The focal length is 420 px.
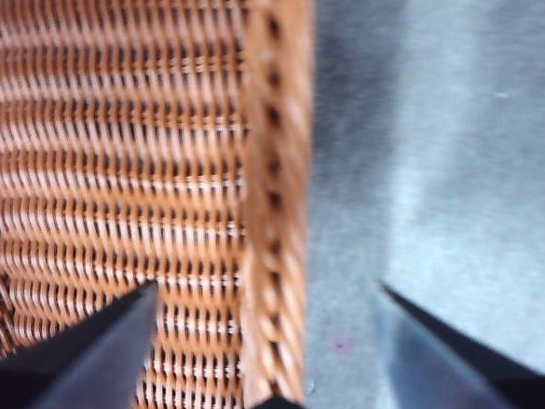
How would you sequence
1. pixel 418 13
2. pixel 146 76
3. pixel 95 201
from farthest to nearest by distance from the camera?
pixel 95 201
pixel 146 76
pixel 418 13

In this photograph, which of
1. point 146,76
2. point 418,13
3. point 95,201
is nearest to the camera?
point 418,13

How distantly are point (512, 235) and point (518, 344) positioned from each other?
44 mm

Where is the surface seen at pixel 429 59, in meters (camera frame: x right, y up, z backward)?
(0.051, 0.048, -0.139)

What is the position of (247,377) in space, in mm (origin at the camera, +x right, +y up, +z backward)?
(-11, -73, -178)

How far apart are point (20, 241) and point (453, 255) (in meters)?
0.187

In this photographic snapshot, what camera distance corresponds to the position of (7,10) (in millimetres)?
162

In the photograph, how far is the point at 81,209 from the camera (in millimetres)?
181

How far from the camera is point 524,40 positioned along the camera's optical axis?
131 mm

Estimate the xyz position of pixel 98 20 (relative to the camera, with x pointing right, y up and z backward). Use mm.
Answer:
(-63, 67, -154)

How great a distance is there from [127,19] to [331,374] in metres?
0.163

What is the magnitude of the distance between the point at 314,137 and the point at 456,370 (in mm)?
93

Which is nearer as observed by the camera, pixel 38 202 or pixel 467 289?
pixel 467 289

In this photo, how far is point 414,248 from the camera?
0.158m

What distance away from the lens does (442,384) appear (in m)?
0.088

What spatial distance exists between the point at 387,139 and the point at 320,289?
2.57 inches

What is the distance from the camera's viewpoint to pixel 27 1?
159 millimetres

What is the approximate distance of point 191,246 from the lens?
6.80 inches

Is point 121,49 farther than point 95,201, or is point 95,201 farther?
point 95,201

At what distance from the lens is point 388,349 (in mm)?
113

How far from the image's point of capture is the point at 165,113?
0.159 metres

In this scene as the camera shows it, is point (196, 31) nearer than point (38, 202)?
Yes
